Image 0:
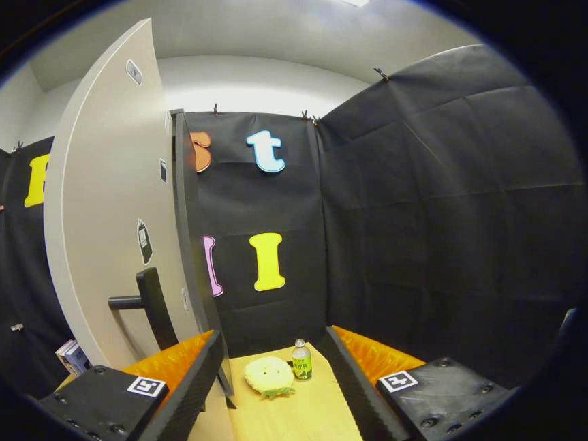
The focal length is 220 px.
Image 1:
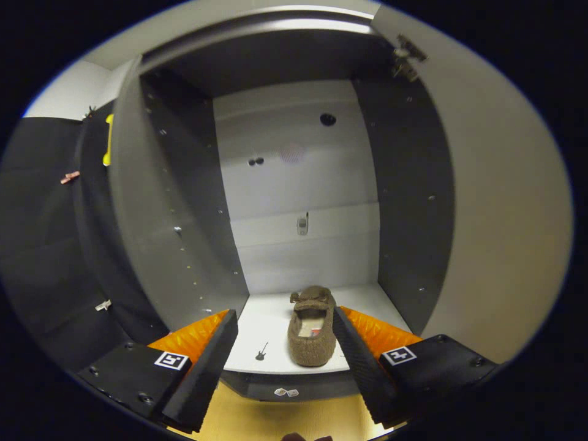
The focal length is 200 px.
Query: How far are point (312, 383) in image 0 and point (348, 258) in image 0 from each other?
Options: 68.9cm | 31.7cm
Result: 68.9cm
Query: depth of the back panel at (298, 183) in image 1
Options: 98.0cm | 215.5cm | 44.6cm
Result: 44.6cm
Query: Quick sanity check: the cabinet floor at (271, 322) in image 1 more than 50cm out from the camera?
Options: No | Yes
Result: No
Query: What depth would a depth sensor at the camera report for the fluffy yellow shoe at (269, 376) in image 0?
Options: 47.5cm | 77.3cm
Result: 47.5cm
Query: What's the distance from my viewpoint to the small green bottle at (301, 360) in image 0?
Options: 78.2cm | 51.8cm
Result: 51.8cm
